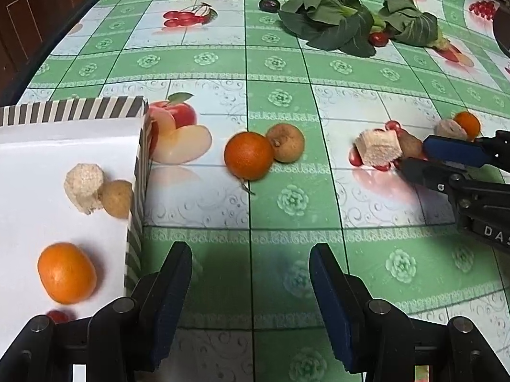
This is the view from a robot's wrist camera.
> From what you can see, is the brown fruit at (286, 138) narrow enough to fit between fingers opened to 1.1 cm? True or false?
false
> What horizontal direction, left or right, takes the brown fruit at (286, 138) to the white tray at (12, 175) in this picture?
left
